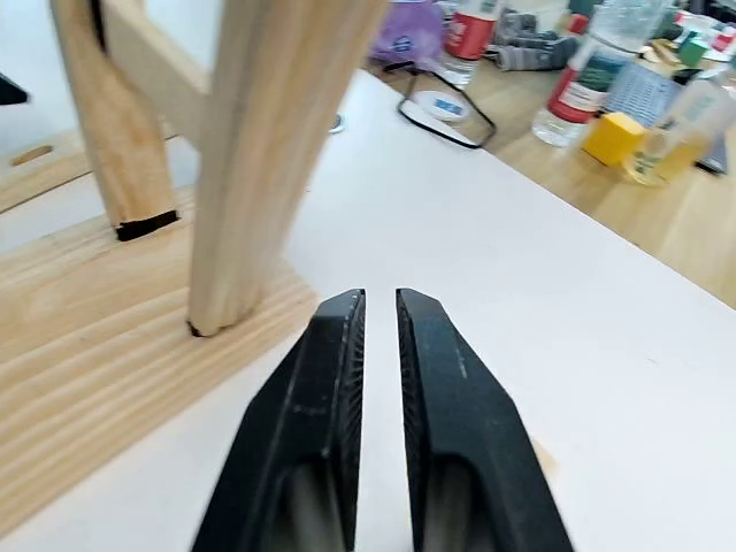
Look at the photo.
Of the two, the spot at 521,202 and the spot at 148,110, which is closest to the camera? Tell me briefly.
The spot at 148,110.

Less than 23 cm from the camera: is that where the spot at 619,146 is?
No

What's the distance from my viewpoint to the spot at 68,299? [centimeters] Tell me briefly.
I'd estimate 20.3 cm.

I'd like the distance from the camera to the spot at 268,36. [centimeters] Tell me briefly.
I'd estimate 8.5 cm.

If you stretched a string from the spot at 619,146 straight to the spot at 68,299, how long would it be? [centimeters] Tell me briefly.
Approximately 58.5 cm.

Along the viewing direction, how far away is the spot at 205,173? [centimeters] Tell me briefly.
Maybe 11.4 cm.

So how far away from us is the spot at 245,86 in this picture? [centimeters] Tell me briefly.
Its depth is about 9.3 cm.

